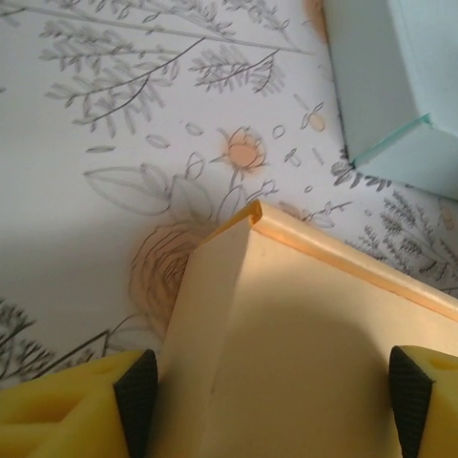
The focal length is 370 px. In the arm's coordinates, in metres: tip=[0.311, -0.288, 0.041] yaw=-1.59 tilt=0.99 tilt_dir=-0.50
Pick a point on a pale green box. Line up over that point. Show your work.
Pale green box: at (433, 87)
Where the gripper would land: (271, 365)
Gap right in the image ~ 0.071 m
Gap up in the image ~ 0.111 m
Image right, in the arm's axes = (cos(yaw), sin(yaw)) = (cos(-1.59), sin(-1.59)) = (-0.019, -1.000)
Image up, in the arm's axes = (-sin(yaw), cos(yaw)) = (1.000, -0.019)
Move = gap right * image right + gap up * image up = 0.071 * (-0.019, -1.000) + 0.111 * (1.000, -0.019) = (0.110, -0.073) m
Goal = tip + move = (0.311, -0.288) + (0.110, -0.073) = (0.421, -0.361) m
Distance to move = sqrt(0.110**2 + (-0.073)**2) = 0.132 m
Lined up before the move (within 0.02 m)? 0.132 >= 0.02, so no
